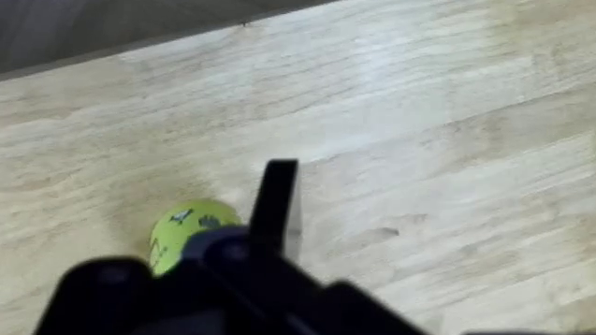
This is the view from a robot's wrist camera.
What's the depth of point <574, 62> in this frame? ~631 mm.
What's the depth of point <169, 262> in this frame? ~576 mm.
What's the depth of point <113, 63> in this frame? ~557 mm.
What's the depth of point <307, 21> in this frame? ~570 mm.
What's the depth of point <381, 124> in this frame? ~620 mm.
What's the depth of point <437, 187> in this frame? ~658 mm.
